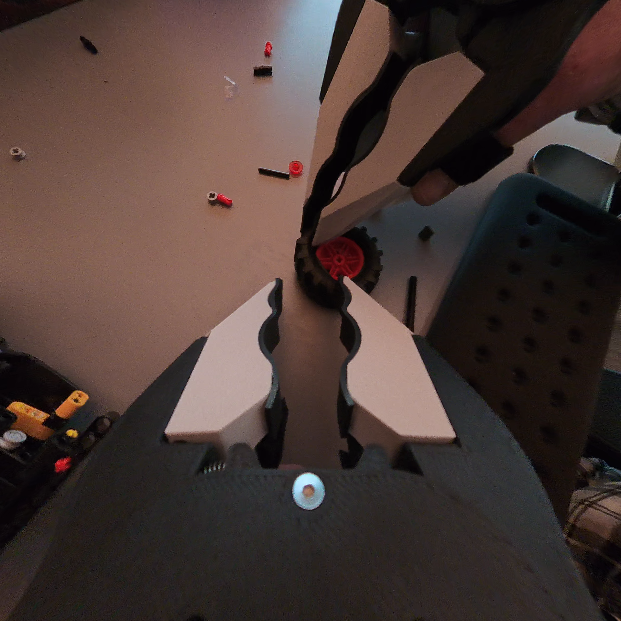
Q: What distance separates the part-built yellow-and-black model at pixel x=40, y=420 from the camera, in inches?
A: approx. 5.1 inches
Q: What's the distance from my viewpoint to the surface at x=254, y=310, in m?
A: approx. 0.107 metres
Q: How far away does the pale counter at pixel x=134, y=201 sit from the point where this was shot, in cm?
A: approx. 18.9 centimetres
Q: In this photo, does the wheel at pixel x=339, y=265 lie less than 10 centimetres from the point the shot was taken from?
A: nope
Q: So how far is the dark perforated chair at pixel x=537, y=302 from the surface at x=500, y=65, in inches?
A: approx. 5.4 inches
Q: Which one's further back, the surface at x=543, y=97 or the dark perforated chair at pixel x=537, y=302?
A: the dark perforated chair at pixel x=537, y=302
